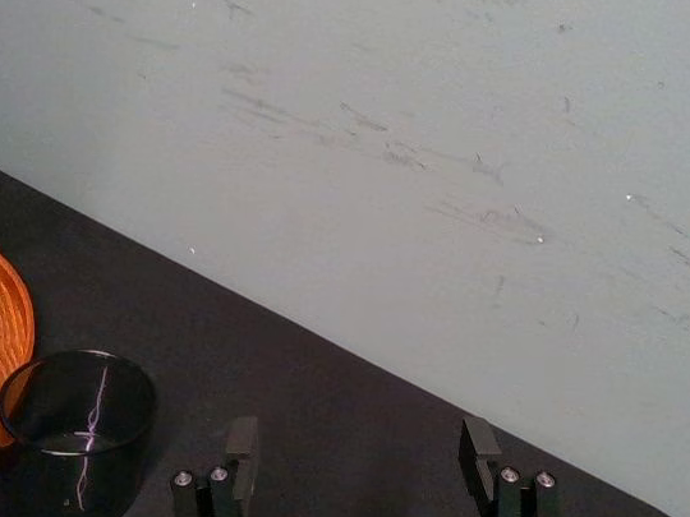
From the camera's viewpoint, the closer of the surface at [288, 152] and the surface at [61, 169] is the surface at [288, 152].
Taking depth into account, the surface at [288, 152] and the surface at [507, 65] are seventeen centimetres apart.
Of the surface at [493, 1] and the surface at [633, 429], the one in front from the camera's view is the surface at [493, 1].
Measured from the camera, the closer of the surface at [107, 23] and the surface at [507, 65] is the surface at [507, 65].
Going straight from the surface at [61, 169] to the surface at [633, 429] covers fifty-five centimetres.
